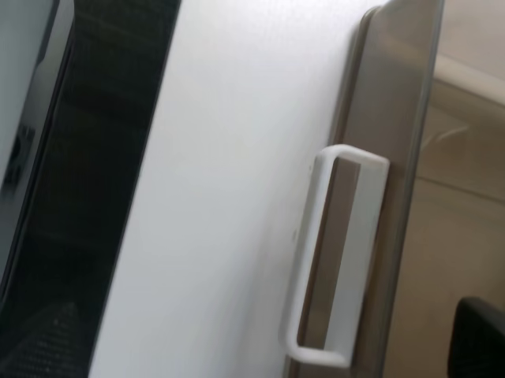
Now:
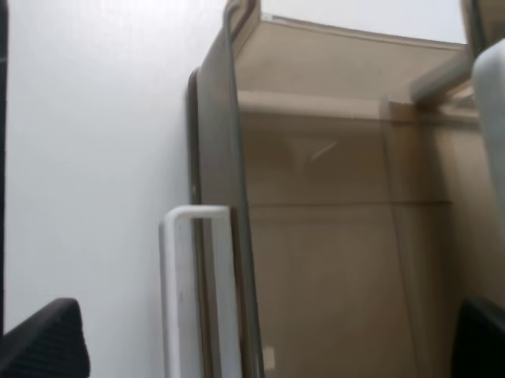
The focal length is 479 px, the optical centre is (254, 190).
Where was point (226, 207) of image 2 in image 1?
[387, 160]
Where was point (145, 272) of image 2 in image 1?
[267, 199]
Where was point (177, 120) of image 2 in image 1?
[338, 59]
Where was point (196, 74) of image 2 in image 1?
[373, 12]
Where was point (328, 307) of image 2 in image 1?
[426, 292]
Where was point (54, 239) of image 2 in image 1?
[196, 140]
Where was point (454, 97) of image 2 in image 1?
out of view
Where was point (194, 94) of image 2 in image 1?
[364, 36]
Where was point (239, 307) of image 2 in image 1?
[375, 263]
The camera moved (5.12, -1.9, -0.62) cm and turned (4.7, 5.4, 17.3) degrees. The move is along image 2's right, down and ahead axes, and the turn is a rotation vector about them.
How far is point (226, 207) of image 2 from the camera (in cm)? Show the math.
Same point in image 1: (387, 160)
Lens distortion: small
Without the rotation = (387, 160) rotated by (-4.7, -5.4, -17.3) degrees = (331, 168)
Disparity in x = 331 - 226 = 105 px
Pixels from centre = 331 - 254 = 77 px
Depth = (focal length * move right - pixels from centre * move ahead) / disparity = (479 * 5.12 - 77 * (-0.62)) / 105 = (2452.48 - (-47.74)) / 105 = 2500.22 / 105 = 23.8 cm
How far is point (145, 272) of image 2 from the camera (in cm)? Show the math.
Same point in image 1: (267, 199)
Lens distortion: small
Without the rotation = (267, 199) rotated by (-4.7, -5.4, -17.3) degrees = (230, 240)
Disparity in x = 230 - 145 = 85 px
Pixels from centre = 230 - 254 = -24 px
Depth = (focal length * move right - pixels from centre * move ahead) / disparity = (479 * 5.12 - (-24) * (-0.62)) / 85 = (2452.48 - 14.88) / 85 = 2437.6 / 85 = 28.7 cm
